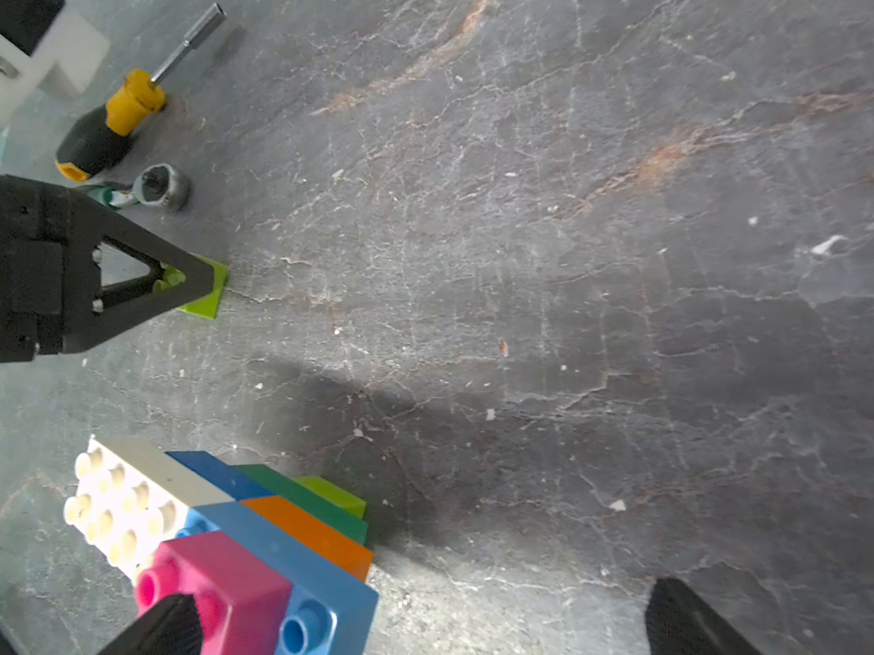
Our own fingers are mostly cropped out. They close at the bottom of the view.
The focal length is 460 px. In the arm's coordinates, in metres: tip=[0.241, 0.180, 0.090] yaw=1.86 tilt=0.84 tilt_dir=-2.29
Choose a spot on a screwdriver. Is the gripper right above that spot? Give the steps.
Screwdriver: at (108, 126)
Spot straight below the gripper: (532, 566)
Error right in the picture ~ -0.301 m
Error up in the picture ~ 0.267 m
Picture right, in the arm's axes = (cos(yaw), sin(yaw)) = (cos(1.86), sin(1.86)) = (-0.285, 0.958)
Picture up, in the arm's axes = (-sin(yaw), cos(yaw)) = (-0.958, -0.285)
Move = error right * picture right + error up * picture up = -0.301 * (-0.285, 0.958) + 0.267 * (-0.958, -0.285) = (-0.170, -0.364) m
New position = tip + move = (0.241, 0.180) + (-0.170, -0.364) = (0.071, -0.184) m
Distance to move = sqrt((-0.170)**2 + (-0.364)**2) = 0.402 m
Lined up (within 0.02 m)? 0.402 >= 0.02, so no
